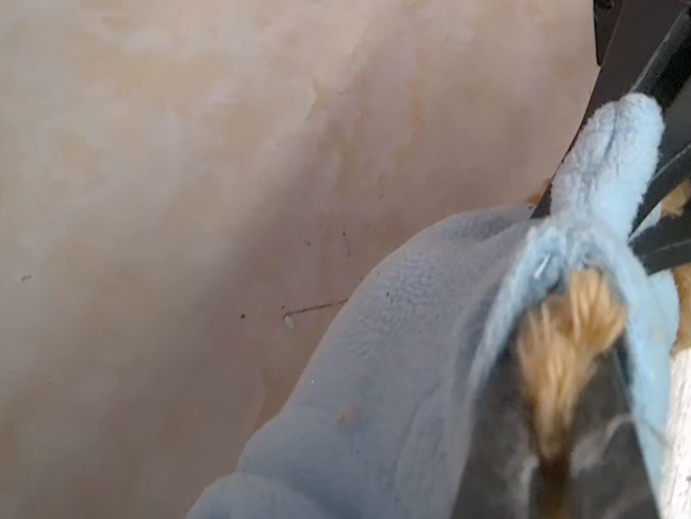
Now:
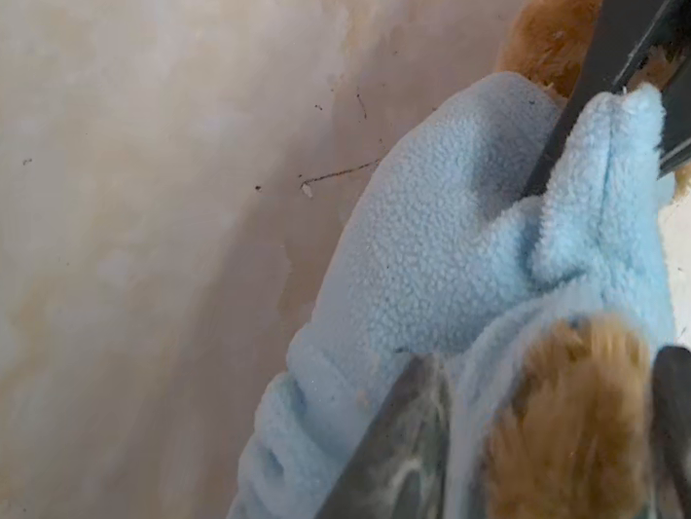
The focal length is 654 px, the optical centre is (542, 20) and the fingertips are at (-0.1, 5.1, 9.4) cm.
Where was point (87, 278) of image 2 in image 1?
[67, 399]
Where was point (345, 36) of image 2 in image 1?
[336, 178]
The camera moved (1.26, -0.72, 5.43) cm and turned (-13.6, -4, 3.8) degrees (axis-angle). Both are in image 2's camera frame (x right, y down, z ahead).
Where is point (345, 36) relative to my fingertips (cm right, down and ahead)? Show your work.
Match in image 1: (336, 178)
Lens distortion: small
Without the rotation = (336, 178) rotated by (13.6, 4, -3.8) degrees = (396, 30)
Parallax in x = 396 − 345 = 51 px
Pixels from centre = 396 − 542 = -146 px
Depth = (focal length × move right − pixels from centre × move ahead) ÷ parallax = (654 × 1.26 − (-146) × 5.43) ÷ 51 = (824.04 − (-792.78)) ÷ 51 = 1616.82 ÷ 51 = 31.7 cm
Right of the camera = (x − centre x) × depth ÷ focal length = (345 − 542) × 31.7 ÷ 654 = -9.5 cm
Down from the camera = (y − centre y) × depth ÷ focal length = (36 − 20) × 31.7 ÷ 654 = 0.8 cm
From the fingertips = (right, down, depth) − fingertips = (-9.5, 0.8, 31.7) − (-0.1, 5.1, 9.4) = (-9.4, -4.3, 22.3) cm
Between the fingers? no
